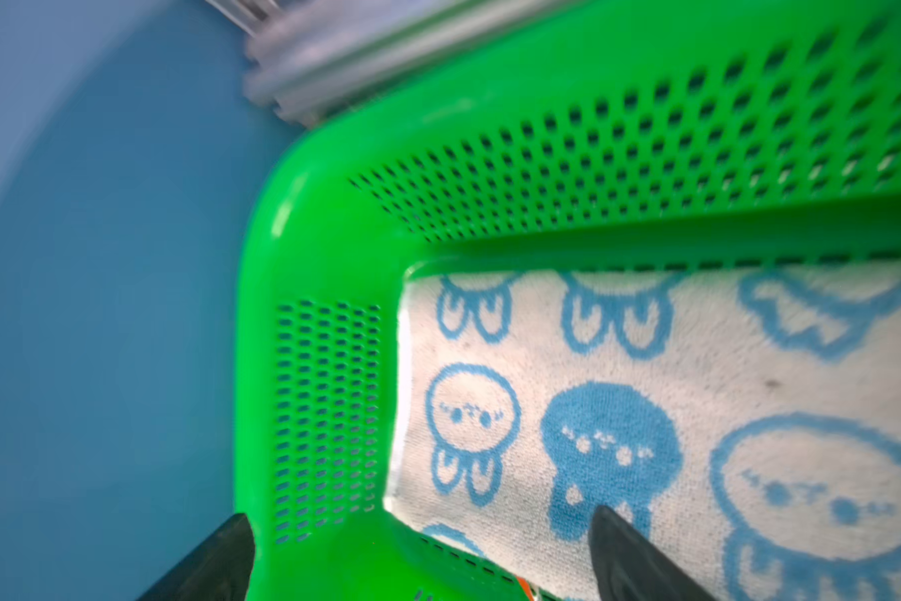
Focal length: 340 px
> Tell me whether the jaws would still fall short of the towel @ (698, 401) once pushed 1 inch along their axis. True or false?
true
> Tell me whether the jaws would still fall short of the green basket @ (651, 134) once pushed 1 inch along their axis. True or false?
true
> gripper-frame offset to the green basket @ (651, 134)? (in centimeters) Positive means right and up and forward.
+8.6, +8.7, +7.4
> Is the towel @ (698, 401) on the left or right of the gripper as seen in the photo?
right
